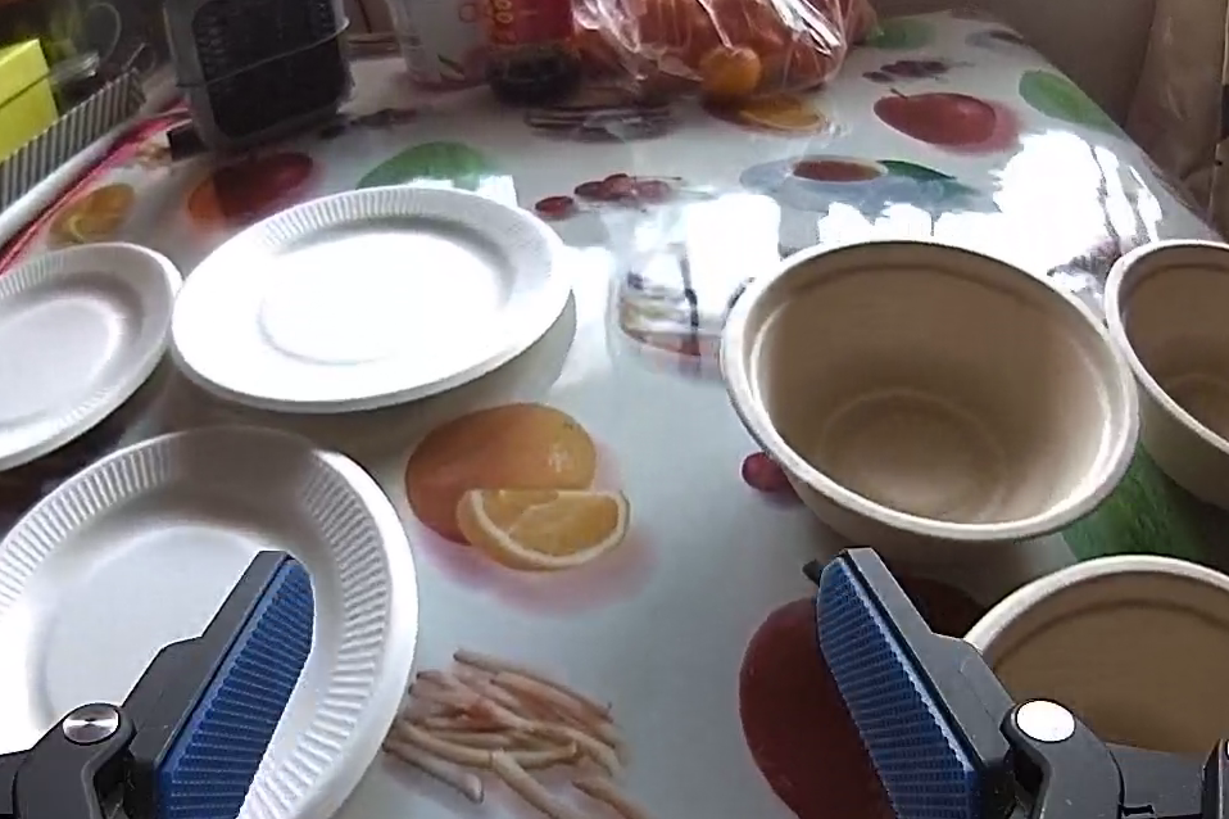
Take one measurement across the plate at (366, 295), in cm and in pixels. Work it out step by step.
Real span ~ 17.2 cm
Opposite edges: (171, 338), (565, 259)
Apparent span = sqrt((565 - 171)**2 + (338 - 259)**2) = 402 px
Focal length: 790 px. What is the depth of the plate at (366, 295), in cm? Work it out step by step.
Depth = focal length * real span / apparent span = 790 * 17.2 / 402 = 33.8 cm
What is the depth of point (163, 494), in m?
0.260
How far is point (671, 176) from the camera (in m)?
0.410
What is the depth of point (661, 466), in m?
0.258
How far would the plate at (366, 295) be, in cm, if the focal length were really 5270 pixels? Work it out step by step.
Depth = focal length * real span / apparent span = 5270 * 17.2 / 402 = 225.5 cm
